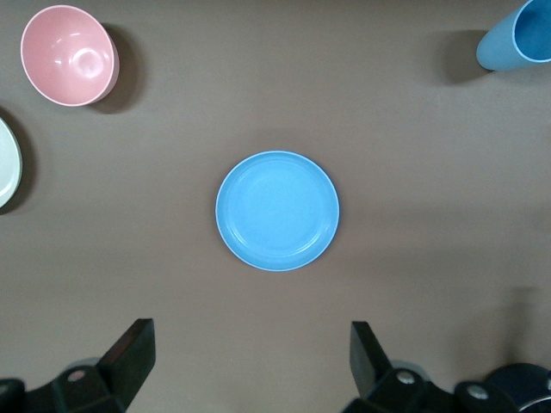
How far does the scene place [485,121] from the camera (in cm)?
51.7

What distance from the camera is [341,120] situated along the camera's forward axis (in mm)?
525

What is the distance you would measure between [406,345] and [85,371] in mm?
602

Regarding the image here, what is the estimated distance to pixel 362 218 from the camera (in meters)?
0.555

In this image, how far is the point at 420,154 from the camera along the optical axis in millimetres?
531

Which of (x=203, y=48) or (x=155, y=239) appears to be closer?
(x=203, y=48)

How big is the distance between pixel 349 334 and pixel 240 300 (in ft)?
0.669

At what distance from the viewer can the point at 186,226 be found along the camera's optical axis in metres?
0.570

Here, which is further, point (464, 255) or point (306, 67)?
point (464, 255)

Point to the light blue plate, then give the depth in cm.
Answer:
(277, 211), 55.5 cm

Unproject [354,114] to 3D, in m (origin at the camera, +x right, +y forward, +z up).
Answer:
(0.120, 0.523, 0.146)

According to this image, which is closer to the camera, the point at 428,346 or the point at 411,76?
the point at 411,76

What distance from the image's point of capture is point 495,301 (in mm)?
574

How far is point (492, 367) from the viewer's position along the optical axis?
23.59 inches

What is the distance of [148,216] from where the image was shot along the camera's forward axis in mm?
569

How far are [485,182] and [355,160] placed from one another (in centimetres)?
21.4

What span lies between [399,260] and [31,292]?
0.663 metres

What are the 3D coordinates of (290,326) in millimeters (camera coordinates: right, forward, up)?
(23, 598, -214)
